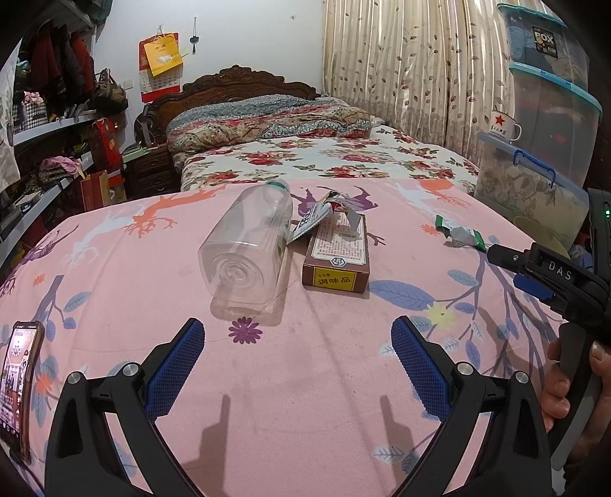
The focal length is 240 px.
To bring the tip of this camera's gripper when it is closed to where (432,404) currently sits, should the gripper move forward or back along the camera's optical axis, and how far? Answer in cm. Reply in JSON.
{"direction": "back", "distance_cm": 7.0}

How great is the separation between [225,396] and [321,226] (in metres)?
0.196

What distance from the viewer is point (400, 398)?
0.131 meters

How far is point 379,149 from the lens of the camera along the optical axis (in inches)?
45.00

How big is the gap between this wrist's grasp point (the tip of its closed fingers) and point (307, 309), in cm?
6.6

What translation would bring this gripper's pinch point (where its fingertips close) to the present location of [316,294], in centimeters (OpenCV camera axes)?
(1.5, -0.1, 7.9)

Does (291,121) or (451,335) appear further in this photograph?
(291,121)

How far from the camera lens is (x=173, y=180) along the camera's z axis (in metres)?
1.505

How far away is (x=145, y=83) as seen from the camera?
129.0cm

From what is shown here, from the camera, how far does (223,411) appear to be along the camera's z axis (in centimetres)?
12.3

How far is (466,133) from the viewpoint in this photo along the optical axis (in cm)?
100.8

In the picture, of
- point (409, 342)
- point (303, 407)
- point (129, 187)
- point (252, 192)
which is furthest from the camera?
point (129, 187)

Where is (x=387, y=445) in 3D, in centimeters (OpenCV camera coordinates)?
(5.5, 11.8, 10.4)

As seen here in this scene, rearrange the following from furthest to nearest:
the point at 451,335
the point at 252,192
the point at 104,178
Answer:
1. the point at 104,178
2. the point at 252,192
3. the point at 451,335

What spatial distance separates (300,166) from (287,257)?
24.98 inches

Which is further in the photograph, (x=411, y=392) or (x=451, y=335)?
(x=451, y=335)

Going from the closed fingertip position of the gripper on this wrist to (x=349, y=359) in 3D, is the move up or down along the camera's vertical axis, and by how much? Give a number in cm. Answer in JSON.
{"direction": "down", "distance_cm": 4.0}

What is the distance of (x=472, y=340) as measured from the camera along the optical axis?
6.39 inches

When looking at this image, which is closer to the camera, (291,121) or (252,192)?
(252,192)

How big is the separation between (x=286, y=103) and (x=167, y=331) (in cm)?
208.3

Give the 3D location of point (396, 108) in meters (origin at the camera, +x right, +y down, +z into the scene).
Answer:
(0.728, -1.121, 1.398)

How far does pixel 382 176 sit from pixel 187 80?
6.473 ft

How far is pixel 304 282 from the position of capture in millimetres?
216

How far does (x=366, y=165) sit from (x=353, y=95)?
55.53 inches

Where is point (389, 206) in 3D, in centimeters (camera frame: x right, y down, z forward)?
(15.6, -8.9, 38.0)

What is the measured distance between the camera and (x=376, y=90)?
1.455 meters

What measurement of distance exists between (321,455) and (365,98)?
2157 mm
